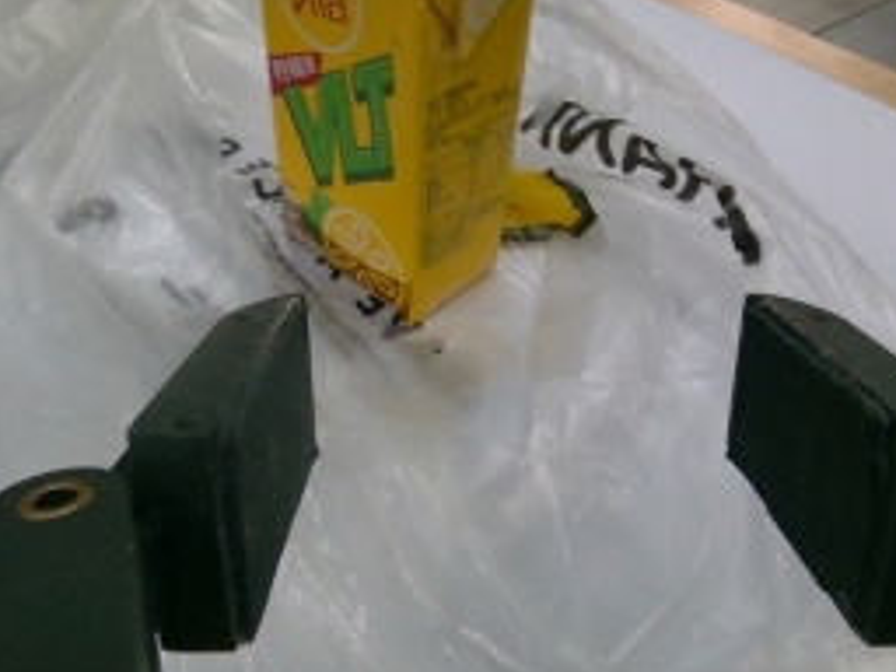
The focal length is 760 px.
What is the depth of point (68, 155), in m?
0.262
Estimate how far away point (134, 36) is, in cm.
27.5
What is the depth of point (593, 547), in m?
0.185
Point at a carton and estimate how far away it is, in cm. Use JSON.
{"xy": [390, 99], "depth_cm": 19.2}
